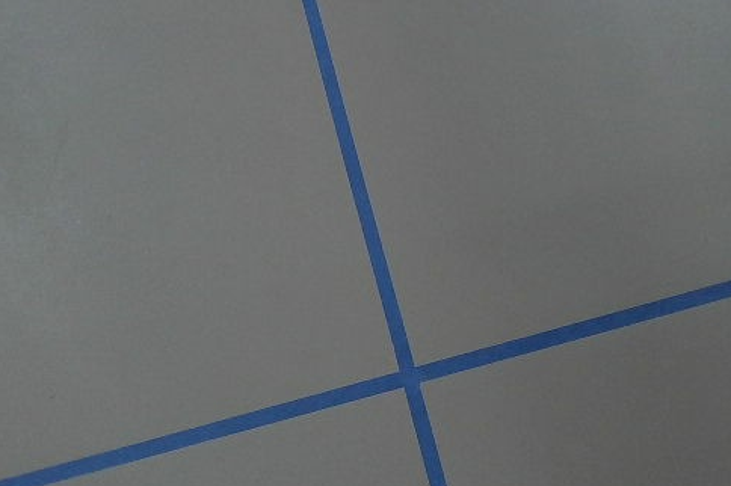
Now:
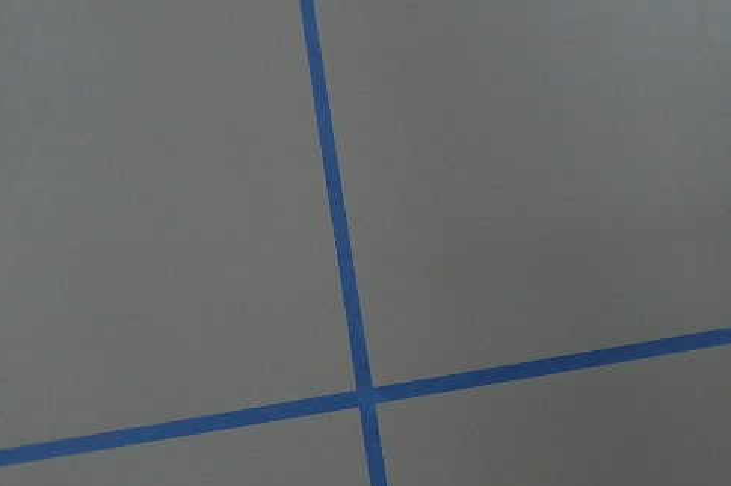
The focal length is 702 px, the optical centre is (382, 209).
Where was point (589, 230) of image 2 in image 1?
[616, 186]
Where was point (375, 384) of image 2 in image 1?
[417, 363]
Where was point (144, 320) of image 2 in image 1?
[183, 325]
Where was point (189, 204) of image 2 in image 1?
[215, 206]
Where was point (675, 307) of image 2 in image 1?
[713, 254]
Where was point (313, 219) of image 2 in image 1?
[338, 207]
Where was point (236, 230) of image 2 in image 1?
[263, 226]
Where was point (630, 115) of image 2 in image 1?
[645, 67]
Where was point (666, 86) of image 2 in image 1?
[679, 33]
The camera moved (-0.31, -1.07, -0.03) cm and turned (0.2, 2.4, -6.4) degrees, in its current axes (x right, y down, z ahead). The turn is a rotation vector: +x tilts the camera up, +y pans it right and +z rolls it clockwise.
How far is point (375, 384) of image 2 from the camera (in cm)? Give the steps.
Same point in image 1: (417, 363)
Lens distortion: small
With the camera's turn undone = (417, 363) rotated by (-0.2, -2.4, 6.4) degrees = (370, 367)
Shift in y = 367 − 384 = -17 px
Pixels from centre = 367 − 209 = 158 px
Depth = (focal length × move down − pixels from centre × move ahead) / shift = (702 × (-1.07) − 158 × (-0.03)) / (-17) = (-751.14 − (-4.74)) / (-17) = -746.4 / (-17) = 43.9 cm
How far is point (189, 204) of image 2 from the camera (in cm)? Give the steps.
Same point in image 1: (215, 206)
Lens distortion: small
With the camera's turn undone = (215, 206) rotated by (-0.2, -2.4, 6.4) degrees = (185, 188)
Shift in y = 188 − 204 = -16 px
Pixels from centre = 188 − 209 = -21 px
Depth = (focal length × move down − pixels from centre × move ahead) / shift = (702 × (-1.07) − (-21) × (-0.03)) / (-16) = (-751.14 − 0.63) / (-16) = -751.77 / (-16) = 47.0 cm
